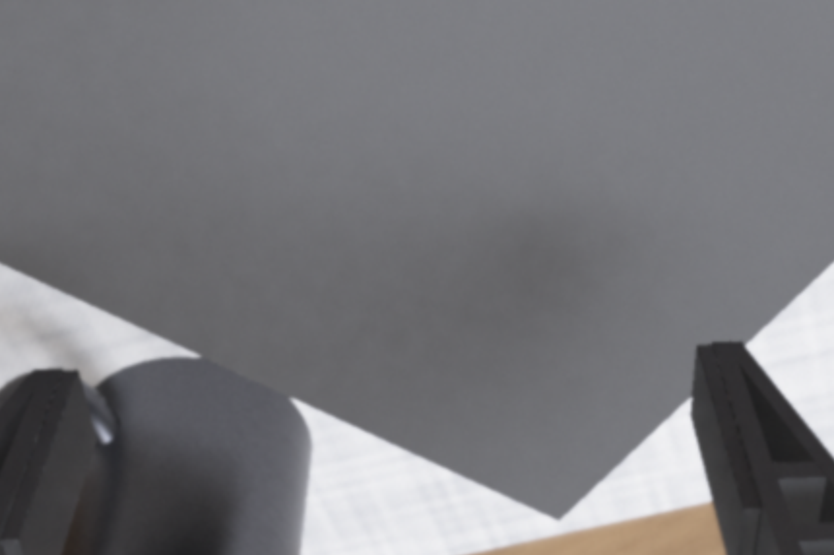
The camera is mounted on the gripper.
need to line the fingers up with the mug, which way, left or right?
The mug lies to the gripper's left.
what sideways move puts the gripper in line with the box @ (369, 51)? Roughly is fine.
The side offset from the fingertips to the box works out to 3 millimeters to the left.
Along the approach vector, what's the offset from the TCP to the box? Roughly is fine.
The along-axis distance from the fingertips to the box works out to 44 millimeters.
